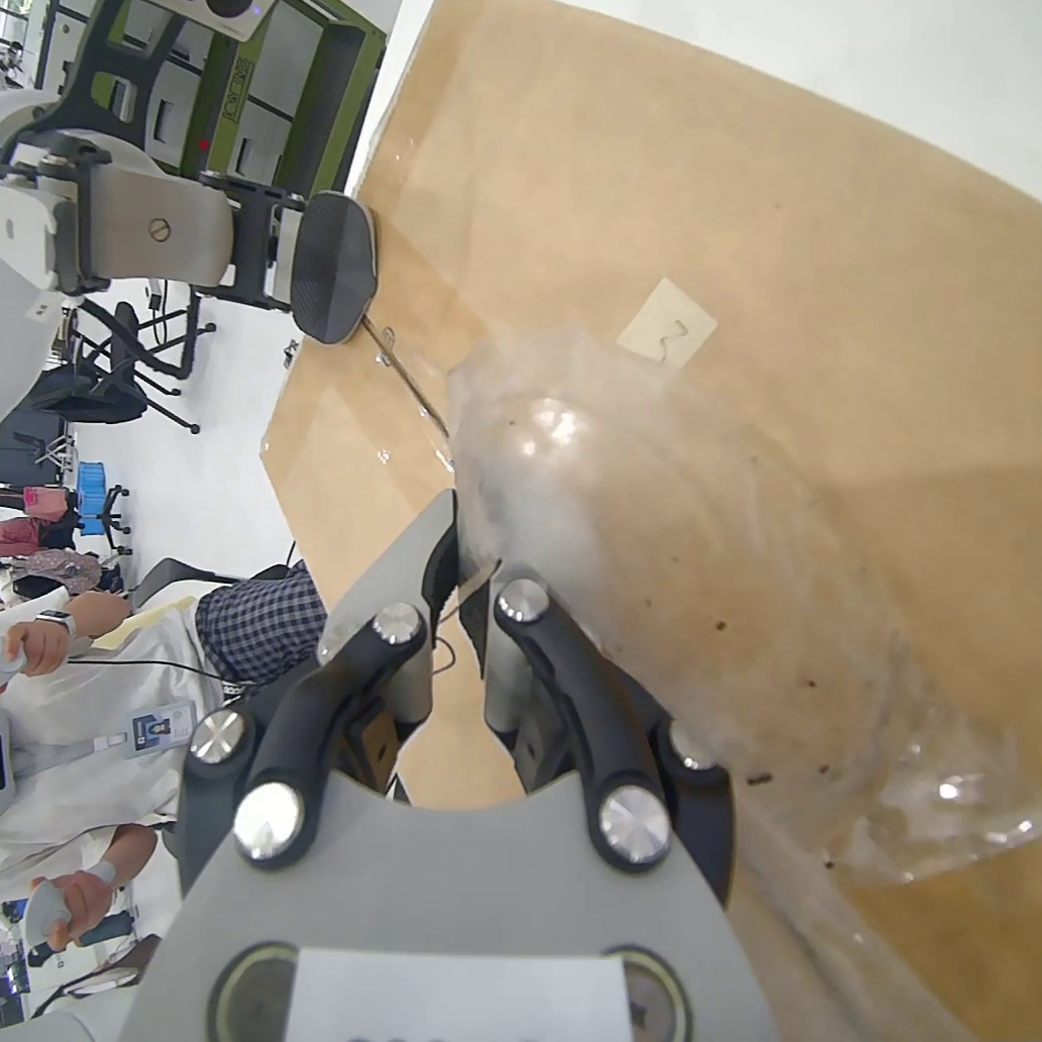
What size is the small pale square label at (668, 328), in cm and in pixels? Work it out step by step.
True size: about 1.7 cm
Edge pixels: (646, 357), (692, 299)
Apparent size = sqrt((692 - 646)^2 + (357 - 299)^2) = 74 px
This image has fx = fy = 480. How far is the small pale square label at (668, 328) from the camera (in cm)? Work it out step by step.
Distance = focal length * true size / apparent size = 480 * 1.7 / 74 = 11.0 cm
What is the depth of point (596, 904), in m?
0.05
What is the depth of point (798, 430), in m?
0.10
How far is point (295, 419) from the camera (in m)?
0.26
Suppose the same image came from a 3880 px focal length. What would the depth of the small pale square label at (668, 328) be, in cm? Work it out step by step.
Distance = focal length * true size / apparent size = 3880 * 1.7 / 74 = 89.1 cm
